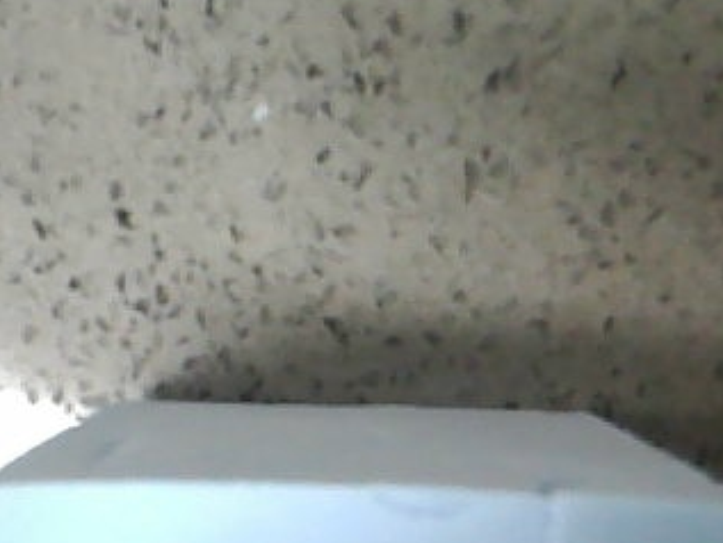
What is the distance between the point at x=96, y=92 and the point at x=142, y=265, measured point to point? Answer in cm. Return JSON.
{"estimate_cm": 2.4}
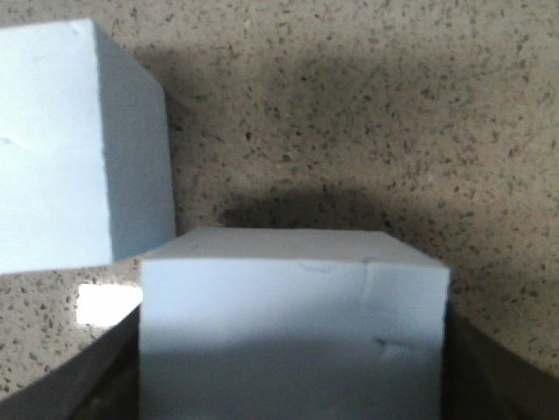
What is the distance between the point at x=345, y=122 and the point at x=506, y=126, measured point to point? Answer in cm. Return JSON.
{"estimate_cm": 5.9}
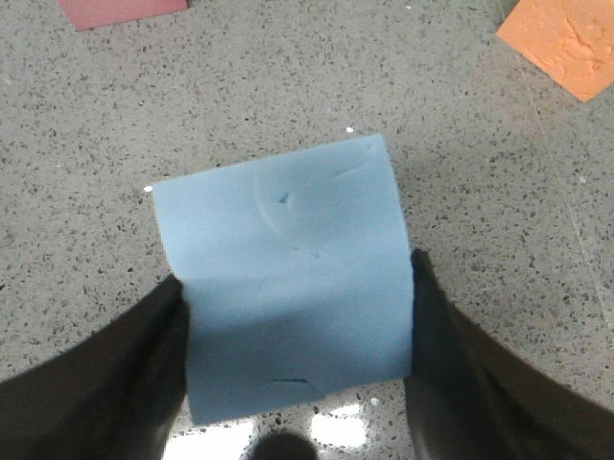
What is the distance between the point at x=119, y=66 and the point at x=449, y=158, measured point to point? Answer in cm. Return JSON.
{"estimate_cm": 18.1}
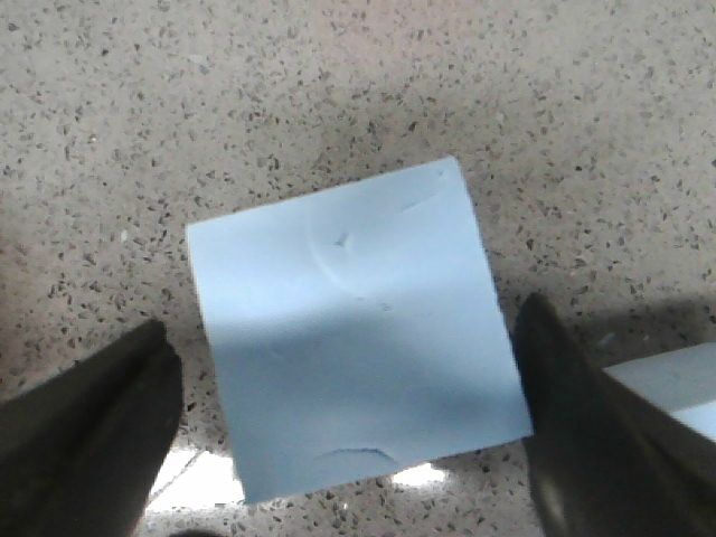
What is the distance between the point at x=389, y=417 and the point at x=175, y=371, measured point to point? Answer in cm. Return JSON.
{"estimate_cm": 4.2}
